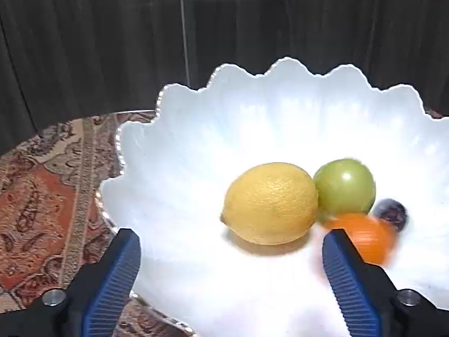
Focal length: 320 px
[request] Would the lemon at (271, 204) have to move leftward in the image to sit directly above or below the small pale round fruit at (344, 182)?
[reply] no
[request] Suppose the lemon gets towed away from the small pale round fruit at (344, 182). Which side of the lemon is at the back, right or left?
[reply] right
